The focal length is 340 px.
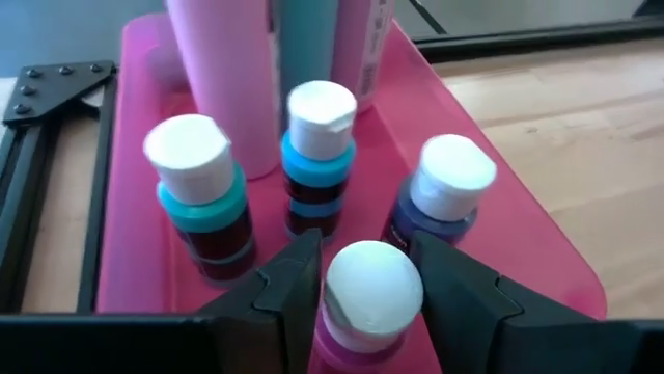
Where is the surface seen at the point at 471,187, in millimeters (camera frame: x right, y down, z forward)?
(48, -1, 117)

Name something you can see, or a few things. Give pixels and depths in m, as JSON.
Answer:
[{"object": "magenta pot", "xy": [370, 296], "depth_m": 0.088}]

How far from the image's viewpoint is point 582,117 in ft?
1.021

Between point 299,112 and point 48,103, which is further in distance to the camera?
point 48,103

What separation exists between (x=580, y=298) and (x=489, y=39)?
0.965ft

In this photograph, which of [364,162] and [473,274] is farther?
[364,162]

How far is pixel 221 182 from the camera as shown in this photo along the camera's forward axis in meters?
0.124

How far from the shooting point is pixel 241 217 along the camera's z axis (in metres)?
0.145

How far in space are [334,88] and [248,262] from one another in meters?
0.100

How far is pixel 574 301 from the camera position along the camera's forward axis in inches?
5.45

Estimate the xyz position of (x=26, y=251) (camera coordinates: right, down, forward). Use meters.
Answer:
(-0.172, 0.035, 0.186)

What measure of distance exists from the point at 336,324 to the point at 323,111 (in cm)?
7.9

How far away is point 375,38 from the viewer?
22.5 cm

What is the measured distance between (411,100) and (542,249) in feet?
0.441

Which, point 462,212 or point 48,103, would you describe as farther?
point 48,103

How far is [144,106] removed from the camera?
214 millimetres

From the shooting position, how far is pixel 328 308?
0.090 m

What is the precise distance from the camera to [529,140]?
11.20 inches
